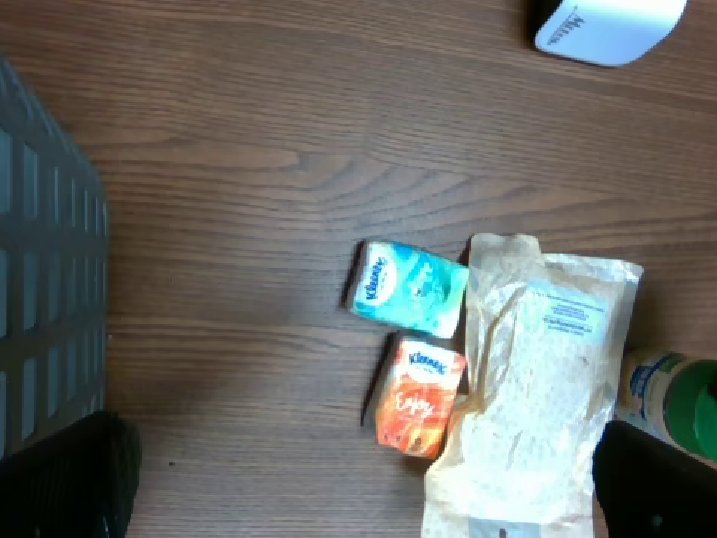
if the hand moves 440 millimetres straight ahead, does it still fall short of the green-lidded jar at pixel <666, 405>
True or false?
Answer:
False
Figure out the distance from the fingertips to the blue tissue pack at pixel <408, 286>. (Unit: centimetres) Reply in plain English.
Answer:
The separation between the fingertips and the blue tissue pack at pixel <408, 286> measures 23.6 centimetres.
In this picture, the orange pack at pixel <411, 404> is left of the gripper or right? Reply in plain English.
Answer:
In this image, the orange pack at pixel <411, 404> sits on the gripper's right.
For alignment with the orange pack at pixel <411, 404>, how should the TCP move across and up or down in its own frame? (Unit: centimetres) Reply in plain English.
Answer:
The sideways and vertical offset from the gripper's axis to the orange pack at pixel <411, 404> is 3.3 centimetres to the right and 15.6 centimetres down.
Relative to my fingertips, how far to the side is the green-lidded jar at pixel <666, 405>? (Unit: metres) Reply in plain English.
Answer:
The horizontal offset in the image from the tool tip to the green-lidded jar at pixel <666, 405> is 0.209 metres to the right.
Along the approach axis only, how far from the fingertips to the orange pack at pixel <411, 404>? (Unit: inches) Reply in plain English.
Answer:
Along where the gripper points, the separation between its tips and the orange pack at pixel <411, 404> is 7.4 inches.
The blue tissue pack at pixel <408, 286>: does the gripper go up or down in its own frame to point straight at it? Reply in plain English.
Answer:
In the gripper's own frame, pointing straight at the blue tissue pack at pixel <408, 286> requires the gripper to move down.
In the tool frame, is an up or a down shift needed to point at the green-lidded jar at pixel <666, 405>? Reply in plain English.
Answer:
In gripper coordinates, the vertical direction toward the green-lidded jar at pixel <666, 405> is down.
